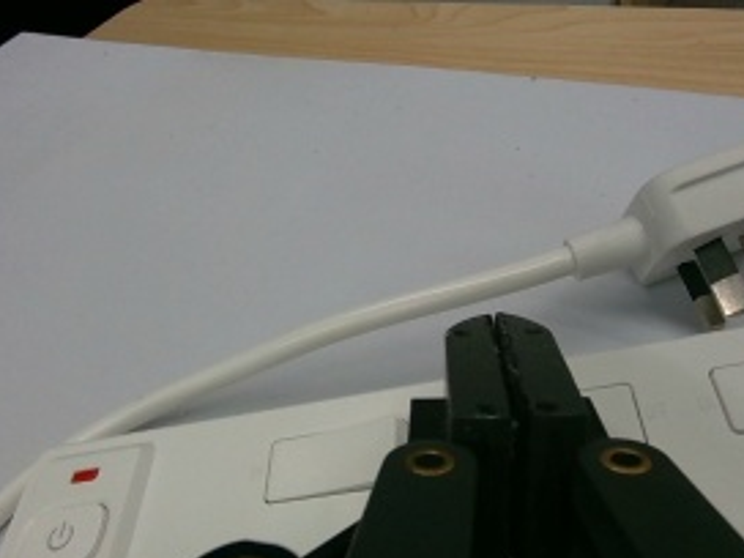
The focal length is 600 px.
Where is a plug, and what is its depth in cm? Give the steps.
Location: (707, 211)
Opposite edges: (674, 171), (726, 318)
Size in pixels = √((726 − 674)² + (318 − 171)²) = 156 px
Actual size ≈ 3.4 cm
Depth = focal length × actual size ÷ size in pixels = 600 × 3.4 ÷ 156 = 13.1 cm
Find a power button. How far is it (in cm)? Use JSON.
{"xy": [67, 529], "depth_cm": 12.2}
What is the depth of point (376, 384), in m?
0.160
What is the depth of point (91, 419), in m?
0.176
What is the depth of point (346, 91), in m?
0.260
